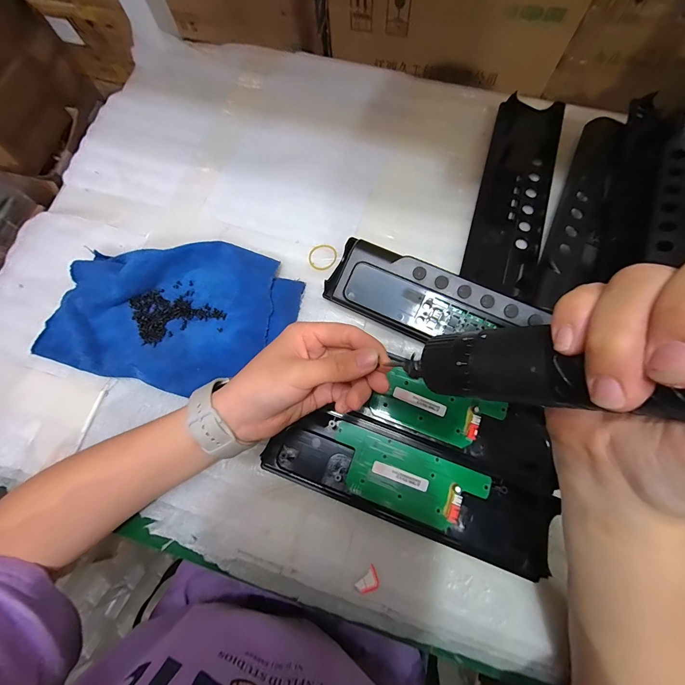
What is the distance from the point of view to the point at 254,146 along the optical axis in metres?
0.401

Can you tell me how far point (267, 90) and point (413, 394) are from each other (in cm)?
42.2

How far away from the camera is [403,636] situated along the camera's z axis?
27.6 centimetres

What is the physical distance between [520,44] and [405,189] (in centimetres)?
70.3

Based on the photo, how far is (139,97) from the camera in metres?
0.421

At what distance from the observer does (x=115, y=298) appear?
1.128ft

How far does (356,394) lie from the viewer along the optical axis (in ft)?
0.752

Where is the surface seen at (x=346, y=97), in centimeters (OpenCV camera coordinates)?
(0.5, -30.7, 42.0)

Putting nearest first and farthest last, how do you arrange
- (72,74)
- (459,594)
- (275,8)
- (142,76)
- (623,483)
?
(623,483), (459,594), (142,76), (275,8), (72,74)

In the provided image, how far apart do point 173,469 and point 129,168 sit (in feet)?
1.176

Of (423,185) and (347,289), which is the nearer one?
(347,289)

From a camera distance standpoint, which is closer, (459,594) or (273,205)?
(459,594)

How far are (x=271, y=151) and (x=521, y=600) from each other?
0.509m

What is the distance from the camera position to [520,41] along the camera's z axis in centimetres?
74.6

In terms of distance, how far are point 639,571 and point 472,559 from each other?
0.159 m

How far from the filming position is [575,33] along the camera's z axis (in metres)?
0.724

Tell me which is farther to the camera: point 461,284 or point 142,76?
point 142,76

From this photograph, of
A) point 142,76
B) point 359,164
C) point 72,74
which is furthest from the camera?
point 72,74

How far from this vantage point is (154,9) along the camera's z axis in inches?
16.69

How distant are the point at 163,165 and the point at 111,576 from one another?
90.9cm

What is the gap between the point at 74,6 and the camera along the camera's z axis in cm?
107.5

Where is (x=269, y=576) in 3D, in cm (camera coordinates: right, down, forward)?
(-6.3, 20.2, 28.9)

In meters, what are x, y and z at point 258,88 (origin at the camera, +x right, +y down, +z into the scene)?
(-0.107, -0.323, 0.426)
